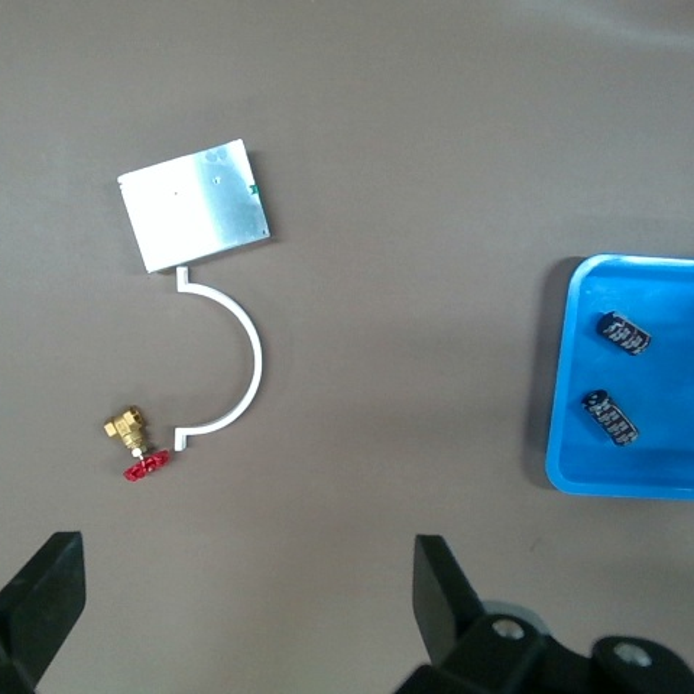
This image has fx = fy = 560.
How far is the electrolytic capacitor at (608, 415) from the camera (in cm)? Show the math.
True span ≈ 7.0 cm
Opposite edges: (589, 394), (631, 441)
Apparent span = √((631 − 589)² + (441 − 394)²) = 63 px
Depth = focal length × true span ÷ apparent span = 560 × 7.0 ÷ 63 = 62.2 cm
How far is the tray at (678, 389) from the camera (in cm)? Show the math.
True span ≈ 26.1 cm
Opposite edges: (643, 496), (652, 257)
Apparent span = √((652 − 643)² + (496 − 257)²) = 239 px
Depth = focal length × true span ÷ apparent span = 560 × 26.1 ÷ 239 = 61.2 cm
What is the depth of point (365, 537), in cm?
64.9
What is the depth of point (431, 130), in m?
0.587
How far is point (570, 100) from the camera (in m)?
0.585
